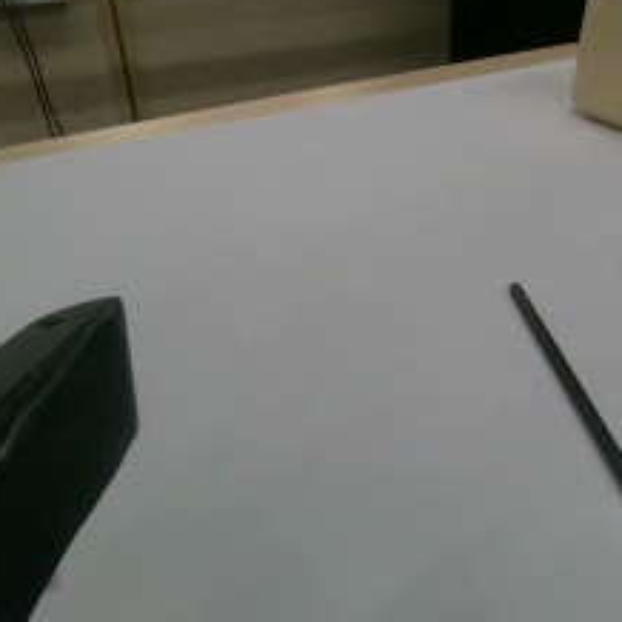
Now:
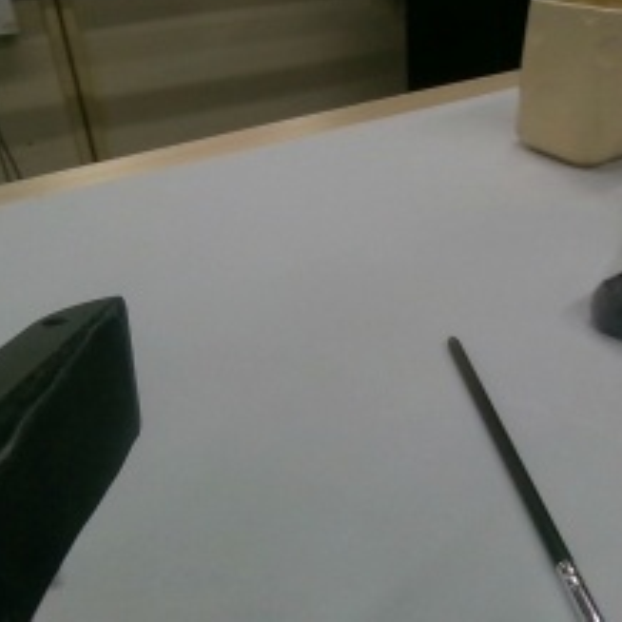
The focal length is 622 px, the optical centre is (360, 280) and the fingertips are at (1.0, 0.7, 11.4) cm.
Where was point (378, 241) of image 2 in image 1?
[434, 195]
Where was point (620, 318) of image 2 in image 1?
out of view
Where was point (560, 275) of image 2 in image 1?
[620, 232]
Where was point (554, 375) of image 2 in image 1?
[616, 321]
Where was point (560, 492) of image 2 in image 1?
out of view
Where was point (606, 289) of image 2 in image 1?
out of view
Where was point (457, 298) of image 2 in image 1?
[517, 249]
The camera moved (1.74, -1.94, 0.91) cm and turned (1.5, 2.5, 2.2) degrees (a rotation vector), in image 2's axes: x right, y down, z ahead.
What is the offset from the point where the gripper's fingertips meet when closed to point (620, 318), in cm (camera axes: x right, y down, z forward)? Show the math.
Match in image 1: out of view, so can't triangulate
Estimated depth ≈ 27.7 cm
Right of the camera = (x − centre x) × depth / focal length = (620 − 360) × 27.7 / 622 = 11.6 cm
Down from the camera = (y − centre y) × depth / focal length = (318 − 280) × 27.7 / 622 = 1.7 cm
Offset = (right, down, depth) − fingertips = (11.6, 1.7, 27.7) − (1.0, 0.7, 11.4) = (10.6, 1.0, 16.3) cm
If I closed now, would that point be between the fingertips? no
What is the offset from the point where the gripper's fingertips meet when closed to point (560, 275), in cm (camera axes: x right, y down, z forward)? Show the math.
Match in image 1: (620, 232)
Lens distortion: small
Corrected for the turn = (620, 232) rotated by (-1.5, -2.5, -2.2) degrees = (587, 240)
Disparity in y = 240 − 275 = -35 px
Pixels from centre = 240 − 280 = -40 px
Depth = (focal length × move down − pixels from centre × move ahead) / disparity = (622 × (-1.94) − (-40) × 0.91) / (-35) = (-1206.68 − (-36.4)) / (-35) = -1170.28 / (-35) = 33.4 cm
Right of the camera = (x − centre x) × depth / focal length = (560 − 360) × 33.4 / 622 = 10.7 cm
Down from the camera = (y − centre y) × depth / focal length = (275 − 280) × 33.4 / 622 = -0.3 cm
Offset = (right, down, depth) − fingertips = (10.7, -0.3, 33.4) − (1.0, 0.7, 11.4) = (9.7, -1.0, 22.0) cm
If I closed now, would that point be between the fingertips? no
